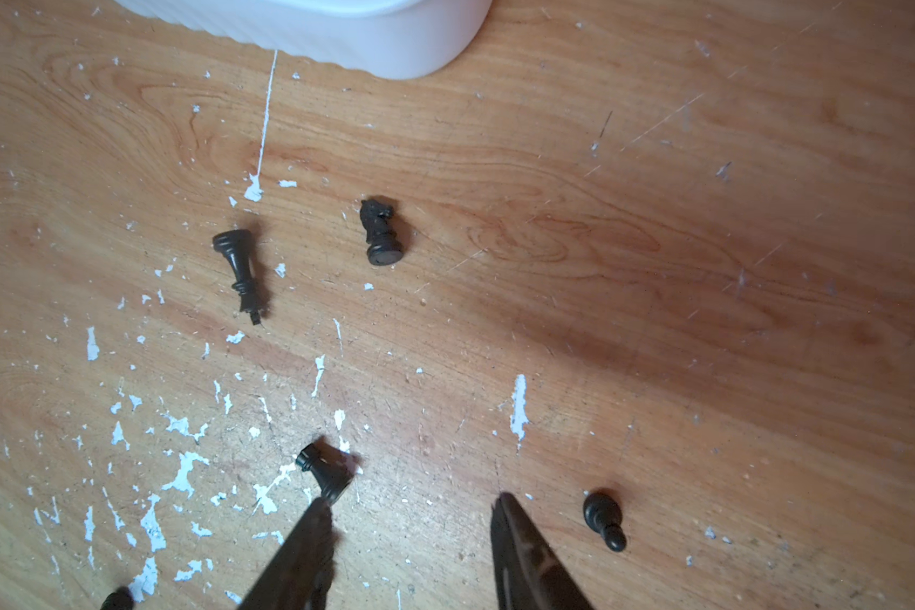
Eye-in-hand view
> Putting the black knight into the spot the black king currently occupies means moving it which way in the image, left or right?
left
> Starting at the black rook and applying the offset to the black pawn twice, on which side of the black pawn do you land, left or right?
right
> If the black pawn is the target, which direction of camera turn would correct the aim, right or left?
right
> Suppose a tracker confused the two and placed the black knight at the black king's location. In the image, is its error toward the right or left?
left
